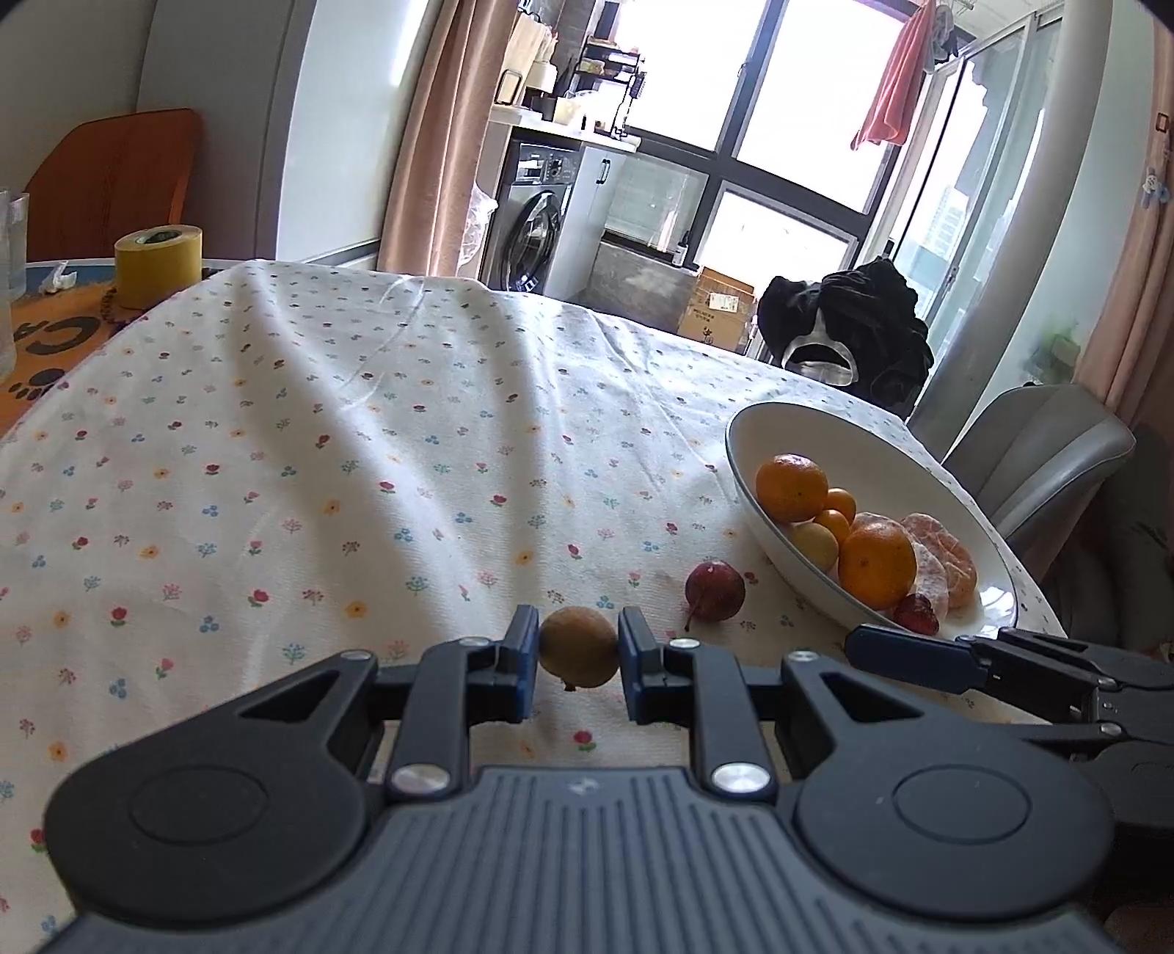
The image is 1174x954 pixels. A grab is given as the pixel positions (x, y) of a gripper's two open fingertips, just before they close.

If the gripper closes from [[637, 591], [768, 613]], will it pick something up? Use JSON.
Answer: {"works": false, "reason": "blocked"}

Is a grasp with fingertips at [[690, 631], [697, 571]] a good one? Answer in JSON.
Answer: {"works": true}

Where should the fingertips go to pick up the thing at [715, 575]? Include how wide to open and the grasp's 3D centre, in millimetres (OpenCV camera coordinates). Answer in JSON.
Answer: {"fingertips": [[673, 547], [734, 670]], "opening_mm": 68, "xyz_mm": [50, 47, 219]}

